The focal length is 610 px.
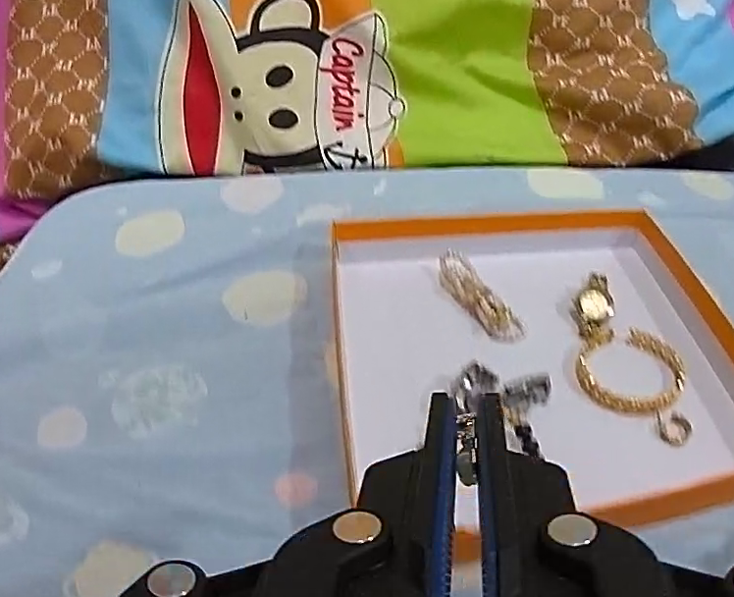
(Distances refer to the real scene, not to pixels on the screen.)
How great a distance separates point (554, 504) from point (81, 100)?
1.697 feet

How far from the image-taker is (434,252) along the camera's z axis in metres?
0.374

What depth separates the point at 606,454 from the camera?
264 millimetres

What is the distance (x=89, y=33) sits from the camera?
1.550 ft

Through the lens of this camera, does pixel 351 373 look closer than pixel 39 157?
Yes

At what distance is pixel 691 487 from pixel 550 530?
176 millimetres

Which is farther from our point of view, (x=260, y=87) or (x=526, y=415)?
(x=260, y=87)

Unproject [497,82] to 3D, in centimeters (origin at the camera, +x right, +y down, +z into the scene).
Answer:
(11.6, -19.8, 52.2)

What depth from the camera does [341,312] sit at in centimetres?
34.2

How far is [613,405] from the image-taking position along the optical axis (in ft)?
0.925

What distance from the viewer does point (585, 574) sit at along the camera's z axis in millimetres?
69

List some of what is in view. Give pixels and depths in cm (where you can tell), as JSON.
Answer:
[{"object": "pale blue sheet", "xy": [152, 402], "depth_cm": 29.3}, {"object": "small gold watch", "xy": [594, 305], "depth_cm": 32.8}, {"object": "gold chain bracelet", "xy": [630, 382]}, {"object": "small earring", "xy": [466, 451]}, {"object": "orange jewelry box", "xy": [702, 303], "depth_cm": 30.7}, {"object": "small gold ring", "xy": [674, 428]}]

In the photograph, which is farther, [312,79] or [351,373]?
[312,79]

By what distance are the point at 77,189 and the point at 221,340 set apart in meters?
0.272

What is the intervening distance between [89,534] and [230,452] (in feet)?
0.259

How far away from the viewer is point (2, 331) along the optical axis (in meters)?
0.328

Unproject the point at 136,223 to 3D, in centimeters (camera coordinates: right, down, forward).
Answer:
(-16.7, -5.1, 41.2)

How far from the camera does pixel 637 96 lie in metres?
0.487
